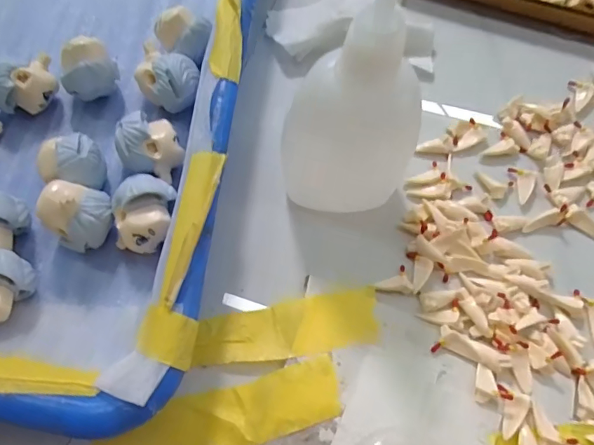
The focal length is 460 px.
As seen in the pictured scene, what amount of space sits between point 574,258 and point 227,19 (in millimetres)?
165

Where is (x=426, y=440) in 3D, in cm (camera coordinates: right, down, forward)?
(4.0, 6.9, 14.9)

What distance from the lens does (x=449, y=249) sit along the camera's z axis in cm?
17.9

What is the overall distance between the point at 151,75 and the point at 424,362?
152 millimetres

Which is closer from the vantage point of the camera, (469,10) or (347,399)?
(347,399)

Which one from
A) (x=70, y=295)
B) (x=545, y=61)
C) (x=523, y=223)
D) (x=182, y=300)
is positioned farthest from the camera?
(x=545, y=61)

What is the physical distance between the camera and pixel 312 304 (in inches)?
6.60

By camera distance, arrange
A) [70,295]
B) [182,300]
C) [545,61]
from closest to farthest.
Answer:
[182,300] < [70,295] < [545,61]

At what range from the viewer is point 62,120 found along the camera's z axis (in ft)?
0.636

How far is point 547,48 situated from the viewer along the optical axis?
0.229 m

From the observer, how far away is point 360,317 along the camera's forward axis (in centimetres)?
16.8

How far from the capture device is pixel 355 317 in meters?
0.167

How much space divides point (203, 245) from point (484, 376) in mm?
103

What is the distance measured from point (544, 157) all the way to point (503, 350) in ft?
0.279

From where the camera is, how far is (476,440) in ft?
0.494

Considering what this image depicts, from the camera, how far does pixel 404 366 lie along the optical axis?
0.160 metres

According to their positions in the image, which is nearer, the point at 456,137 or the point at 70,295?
the point at 70,295

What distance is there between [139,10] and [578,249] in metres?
0.222

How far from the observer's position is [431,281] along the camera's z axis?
178mm

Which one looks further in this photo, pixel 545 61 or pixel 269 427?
pixel 545 61

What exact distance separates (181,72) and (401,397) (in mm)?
147

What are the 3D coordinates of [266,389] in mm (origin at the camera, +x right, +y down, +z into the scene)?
(-11, 57, 153)

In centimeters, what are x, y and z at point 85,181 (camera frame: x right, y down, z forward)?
(-8.1, -1.6, 16.7)
